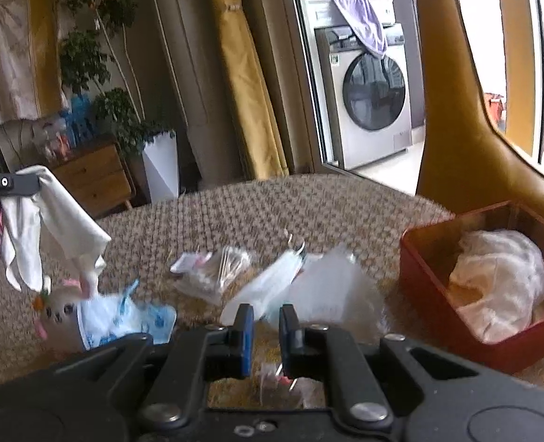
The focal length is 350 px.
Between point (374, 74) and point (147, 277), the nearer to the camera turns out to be point (147, 277).
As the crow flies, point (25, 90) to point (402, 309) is two hundred one centimetres.
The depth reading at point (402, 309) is thirty-five centimetres.
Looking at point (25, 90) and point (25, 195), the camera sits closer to point (25, 195).
